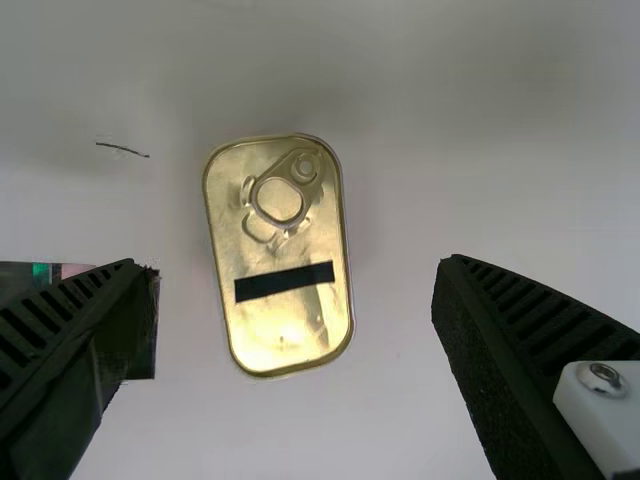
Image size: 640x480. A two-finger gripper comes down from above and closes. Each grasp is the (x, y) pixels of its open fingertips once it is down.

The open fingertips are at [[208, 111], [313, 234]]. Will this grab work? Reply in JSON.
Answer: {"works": false, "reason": "finger_hits_object"}

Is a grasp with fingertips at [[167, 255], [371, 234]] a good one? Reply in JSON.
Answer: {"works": true}

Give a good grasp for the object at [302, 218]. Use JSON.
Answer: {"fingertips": [[189, 261], [353, 234]]}

